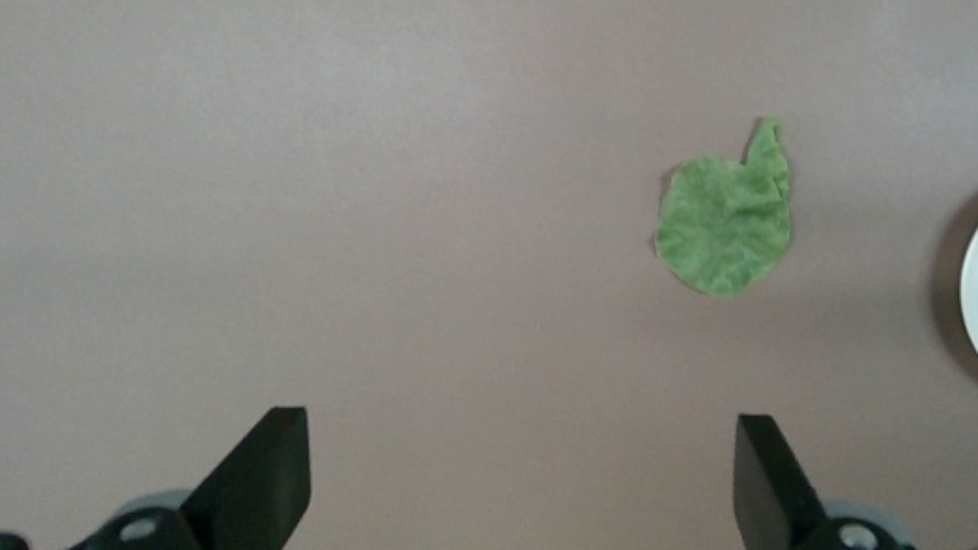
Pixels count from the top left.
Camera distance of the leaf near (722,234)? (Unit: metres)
0.595 m
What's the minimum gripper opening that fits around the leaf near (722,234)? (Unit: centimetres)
11.7 cm
